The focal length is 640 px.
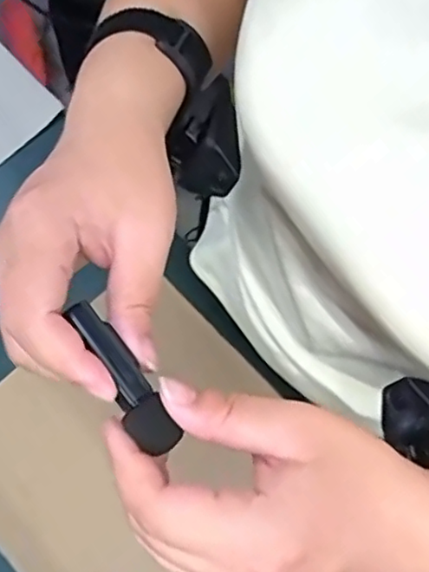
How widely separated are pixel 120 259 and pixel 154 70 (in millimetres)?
115

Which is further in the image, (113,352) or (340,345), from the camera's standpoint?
(340,345)

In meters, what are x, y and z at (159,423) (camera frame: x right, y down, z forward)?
(-0.021, 0.051, 0.240)

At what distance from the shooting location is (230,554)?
212mm

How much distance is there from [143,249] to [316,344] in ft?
0.59

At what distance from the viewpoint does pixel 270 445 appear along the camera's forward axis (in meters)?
0.24

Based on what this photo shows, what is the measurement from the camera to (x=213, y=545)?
214mm

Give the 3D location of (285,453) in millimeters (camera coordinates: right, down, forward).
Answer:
(26, 61, 235)

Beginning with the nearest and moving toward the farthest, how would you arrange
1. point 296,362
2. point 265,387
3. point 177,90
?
point 177,90
point 296,362
point 265,387

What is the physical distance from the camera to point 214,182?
348 millimetres

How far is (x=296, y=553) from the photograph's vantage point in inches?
8.42

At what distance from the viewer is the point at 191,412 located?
0.769 ft

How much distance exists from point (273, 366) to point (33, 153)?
401 millimetres

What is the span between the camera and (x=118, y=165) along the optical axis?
0.26 m

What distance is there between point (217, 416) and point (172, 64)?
0.18m

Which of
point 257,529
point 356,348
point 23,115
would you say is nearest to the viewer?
point 257,529

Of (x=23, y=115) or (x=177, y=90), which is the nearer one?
(x=177, y=90)

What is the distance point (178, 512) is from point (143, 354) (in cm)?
6.2

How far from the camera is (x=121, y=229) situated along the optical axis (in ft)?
0.82

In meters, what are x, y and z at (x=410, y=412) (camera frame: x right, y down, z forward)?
(0.095, 0.062, 0.317)

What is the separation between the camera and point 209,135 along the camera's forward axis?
1.114ft

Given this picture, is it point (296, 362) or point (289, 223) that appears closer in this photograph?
point (289, 223)
